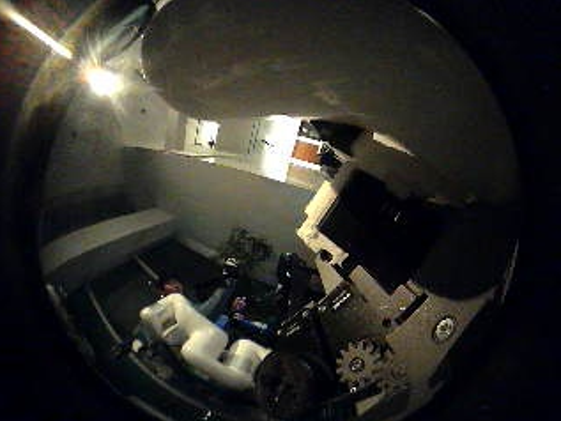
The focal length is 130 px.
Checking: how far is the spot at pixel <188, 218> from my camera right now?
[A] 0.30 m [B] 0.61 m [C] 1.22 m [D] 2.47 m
D
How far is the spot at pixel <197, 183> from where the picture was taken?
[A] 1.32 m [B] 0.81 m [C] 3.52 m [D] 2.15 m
D
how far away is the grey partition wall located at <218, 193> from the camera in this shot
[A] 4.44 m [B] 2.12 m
B
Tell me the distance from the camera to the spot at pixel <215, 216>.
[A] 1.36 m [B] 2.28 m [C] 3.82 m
B
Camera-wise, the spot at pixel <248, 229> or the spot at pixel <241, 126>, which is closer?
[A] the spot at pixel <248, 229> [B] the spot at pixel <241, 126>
A
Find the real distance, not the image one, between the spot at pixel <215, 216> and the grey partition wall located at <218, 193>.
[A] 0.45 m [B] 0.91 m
A
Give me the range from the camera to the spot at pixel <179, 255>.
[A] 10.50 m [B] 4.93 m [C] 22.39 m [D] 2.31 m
D
